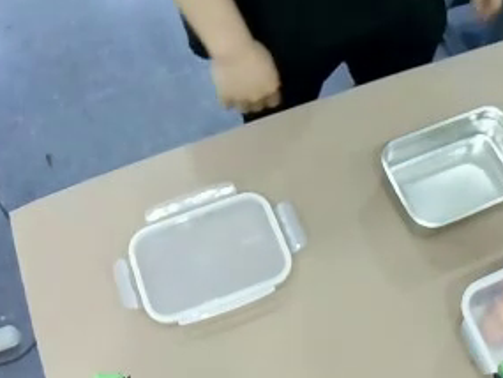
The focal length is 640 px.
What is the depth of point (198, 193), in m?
0.815
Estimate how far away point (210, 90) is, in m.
1.939
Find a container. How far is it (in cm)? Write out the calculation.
Position in the image: (452, 170)
Opposite edges: (441, 123), (479, 213)
Apparent span = √((479 − 441)² + (213 − 123)²) = 98 px
Actual span ≈ 12.6 cm
Distance = focal length × actual span ÷ apparent span = 640 × 12.6 ÷ 98 = 82.3 cm
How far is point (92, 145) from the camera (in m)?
1.867
